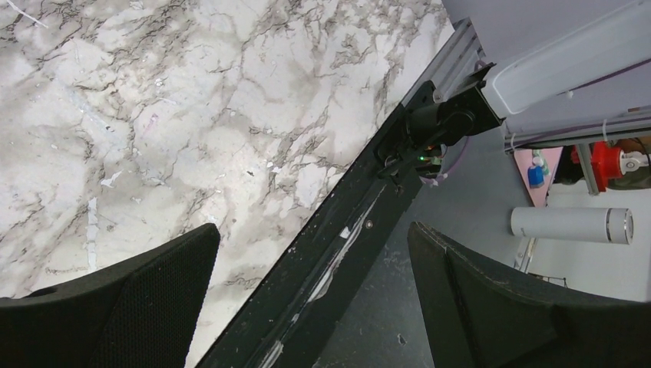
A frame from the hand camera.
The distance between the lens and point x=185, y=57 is 319 mm.
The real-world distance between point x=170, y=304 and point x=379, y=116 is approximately 437 mm.
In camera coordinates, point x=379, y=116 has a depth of 498 mm.
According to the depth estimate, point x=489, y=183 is 714 mm from the camera.
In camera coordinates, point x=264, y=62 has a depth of 375 mm.
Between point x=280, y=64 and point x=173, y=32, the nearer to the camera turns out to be point x=173, y=32.
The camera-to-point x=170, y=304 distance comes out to 104 mm.
